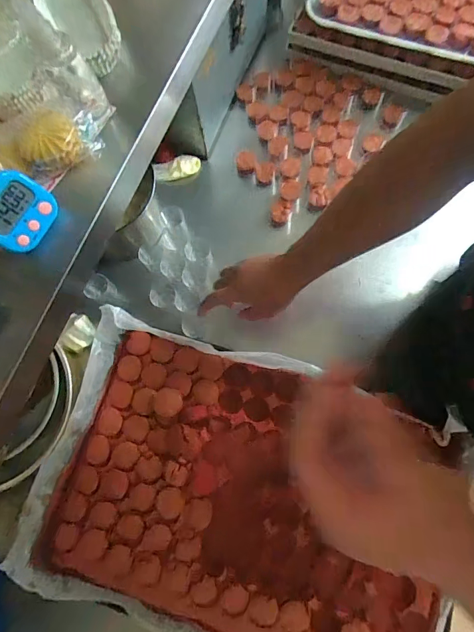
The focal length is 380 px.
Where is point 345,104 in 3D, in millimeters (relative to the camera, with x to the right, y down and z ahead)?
(220, -426, 730)

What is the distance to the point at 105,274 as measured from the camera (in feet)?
2.324

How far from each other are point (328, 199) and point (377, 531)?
595mm

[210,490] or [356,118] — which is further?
[356,118]

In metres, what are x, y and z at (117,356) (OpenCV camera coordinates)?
(-0.201, 0.065, 0.652)

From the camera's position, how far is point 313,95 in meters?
0.734

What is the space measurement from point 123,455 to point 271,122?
675mm

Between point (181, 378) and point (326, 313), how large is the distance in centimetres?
28.6

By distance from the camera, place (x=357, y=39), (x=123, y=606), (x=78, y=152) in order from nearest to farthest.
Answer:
1. (x=78, y=152)
2. (x=123, y=606)
3. (x=357, y=39)

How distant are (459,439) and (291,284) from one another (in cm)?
34.5

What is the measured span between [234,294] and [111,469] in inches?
13.28

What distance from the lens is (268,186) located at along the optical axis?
730 millimetres

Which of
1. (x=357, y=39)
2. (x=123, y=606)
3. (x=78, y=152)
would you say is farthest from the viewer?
(x=357, y=39)

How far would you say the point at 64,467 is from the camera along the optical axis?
61.4 centimetres

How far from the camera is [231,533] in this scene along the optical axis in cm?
59.1

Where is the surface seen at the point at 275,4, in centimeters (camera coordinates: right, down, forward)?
(9.1, -72.6, 83.5)

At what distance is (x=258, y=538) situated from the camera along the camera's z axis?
58.8cm

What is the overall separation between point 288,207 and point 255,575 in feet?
1.952

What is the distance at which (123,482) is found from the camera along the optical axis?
610 millimetres

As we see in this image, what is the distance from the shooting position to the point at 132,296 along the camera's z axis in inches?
29.11

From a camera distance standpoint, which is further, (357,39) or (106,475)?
(357,39)

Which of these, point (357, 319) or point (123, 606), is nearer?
point (123, 606)

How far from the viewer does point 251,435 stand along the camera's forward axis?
24.76 inches
